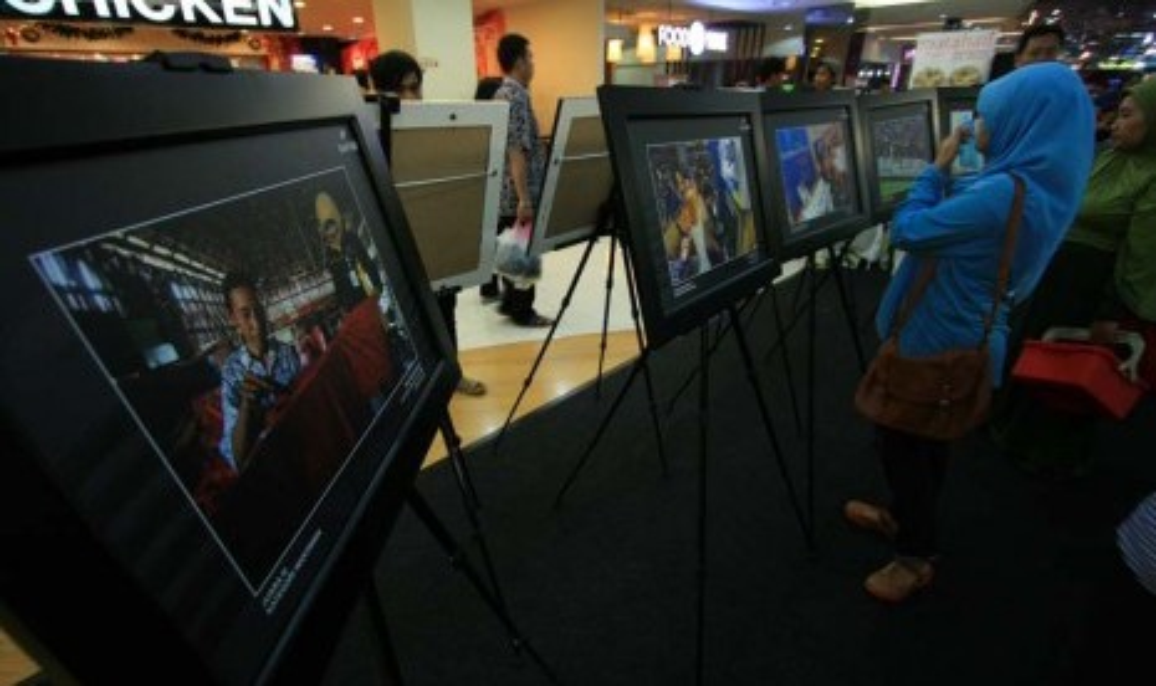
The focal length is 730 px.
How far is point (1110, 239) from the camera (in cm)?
284.0
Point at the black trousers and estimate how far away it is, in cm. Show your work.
Pixel: (913, 488)
Endpoints: (906, 433), (921, 555)
Size in pixels = sqrt((921 - 906)^2 + (555 - 433)^2) = 123 px
True size ≈ 38.4 cm
Depth = focal length * true size / size in pixels = 730 * 38.4 / 123 = 227.9 cm
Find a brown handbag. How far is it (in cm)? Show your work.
Pixel: (935, 376)
Endpoints: (901, 428), (1022, 182)
Size in pixels = sqrt((1022 - 901)^2 + (428 - 182)^2) = 274 px
True size ≈ 80.9 cm
Depth = focal length * true size / size in pixels = 730 * 80.9 / 274 = 215.5 cm
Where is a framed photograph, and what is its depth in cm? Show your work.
Pixel: (689, 200)
Endpoints: (674, 90), (704, 319)
Size in pixels = sqrt((704 - 674)^2 + (319 - 90)^2) = 231 px
True size ≈ 55.1 cm
Depth = focal length * true size / size in pixels = 730 * 55.1 / 231 = 174.1 cm
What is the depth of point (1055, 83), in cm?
186.7
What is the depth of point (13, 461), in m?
0.681
